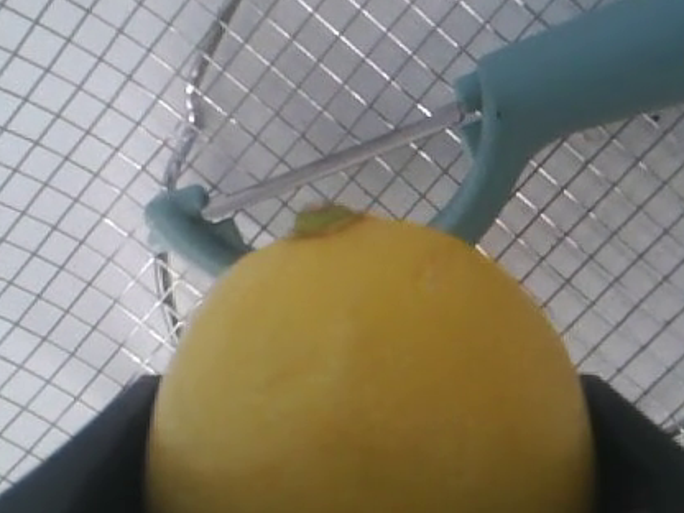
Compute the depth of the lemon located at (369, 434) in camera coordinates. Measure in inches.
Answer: 3.3 inches
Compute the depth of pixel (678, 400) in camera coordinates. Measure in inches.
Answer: 6.2 inches
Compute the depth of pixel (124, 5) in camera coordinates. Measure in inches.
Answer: 5.9 inches
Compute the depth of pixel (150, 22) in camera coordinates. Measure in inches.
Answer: 6.0 inches
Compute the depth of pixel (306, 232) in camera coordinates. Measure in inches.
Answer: 3.9 inches
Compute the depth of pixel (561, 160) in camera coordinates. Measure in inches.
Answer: 5.9 inches
